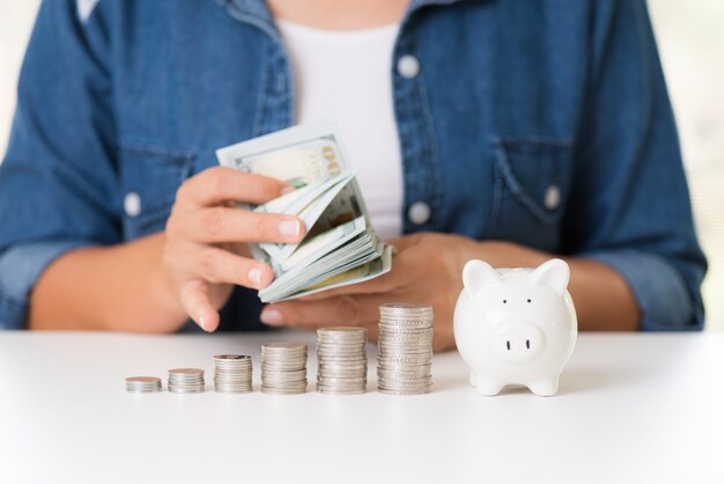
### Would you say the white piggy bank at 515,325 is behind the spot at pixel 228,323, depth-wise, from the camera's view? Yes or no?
No

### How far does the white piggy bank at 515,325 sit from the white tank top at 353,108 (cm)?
Approximately 42.6 cm.

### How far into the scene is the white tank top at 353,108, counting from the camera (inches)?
It's roughly 47.6 in from the lens.

